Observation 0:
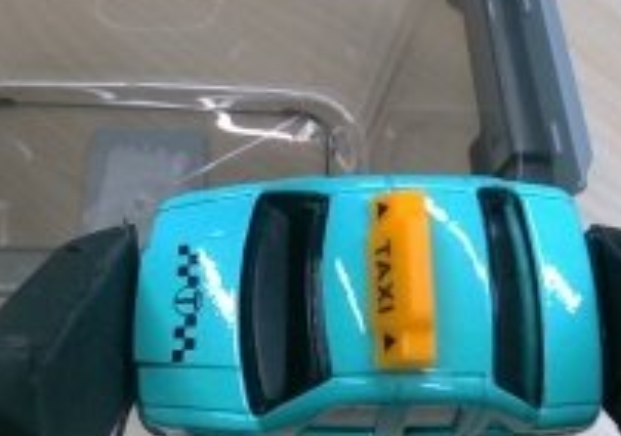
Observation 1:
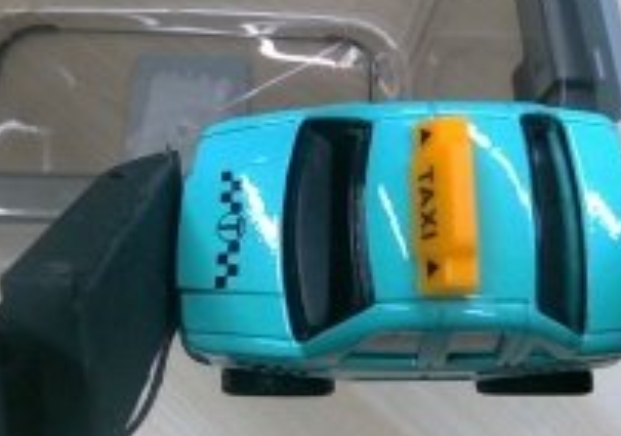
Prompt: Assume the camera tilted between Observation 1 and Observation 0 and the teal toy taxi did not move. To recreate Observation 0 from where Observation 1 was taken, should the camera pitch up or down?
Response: up

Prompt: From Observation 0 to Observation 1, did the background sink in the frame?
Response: no

